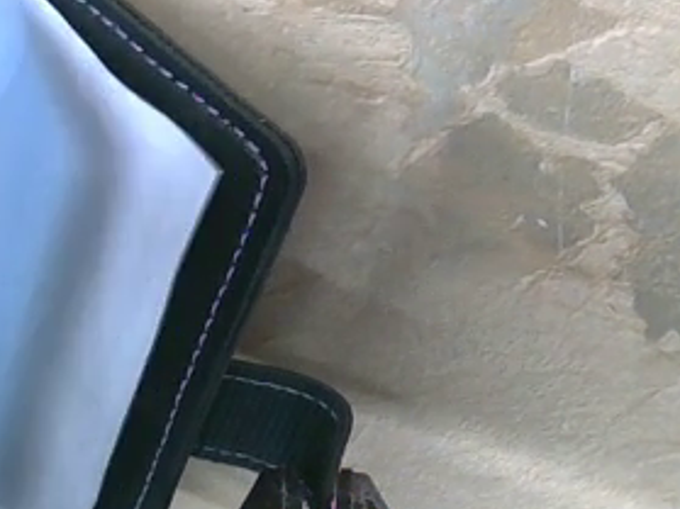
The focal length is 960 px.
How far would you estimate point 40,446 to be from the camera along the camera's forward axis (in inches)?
5.95

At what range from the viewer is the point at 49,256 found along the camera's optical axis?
0.450 ft

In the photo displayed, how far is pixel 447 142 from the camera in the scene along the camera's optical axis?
14.4 cm

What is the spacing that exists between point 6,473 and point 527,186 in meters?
0.098

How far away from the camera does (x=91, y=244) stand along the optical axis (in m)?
0.132

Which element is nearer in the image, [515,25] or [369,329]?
[515,25]

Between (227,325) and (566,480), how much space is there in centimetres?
7.1

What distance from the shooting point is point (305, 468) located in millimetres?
145

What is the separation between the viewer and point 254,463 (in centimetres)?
15.0

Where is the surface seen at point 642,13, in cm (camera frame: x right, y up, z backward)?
(3.9, 3.1, -13.0)

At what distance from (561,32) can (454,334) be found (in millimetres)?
50

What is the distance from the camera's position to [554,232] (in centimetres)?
14.5

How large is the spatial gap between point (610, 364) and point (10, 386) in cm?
9.5

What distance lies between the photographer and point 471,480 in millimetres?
167

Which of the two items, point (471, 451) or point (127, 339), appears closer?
point (127, 339)

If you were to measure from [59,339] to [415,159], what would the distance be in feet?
0.195

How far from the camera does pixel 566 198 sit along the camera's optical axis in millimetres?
142

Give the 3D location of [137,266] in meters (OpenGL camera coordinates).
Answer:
(-0.027, -0.002, -0.128)

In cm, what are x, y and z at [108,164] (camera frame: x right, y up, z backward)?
(-3.0, 1.1, -12.7)

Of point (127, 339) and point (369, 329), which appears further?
point (369, 329)

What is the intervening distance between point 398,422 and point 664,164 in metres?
0.063
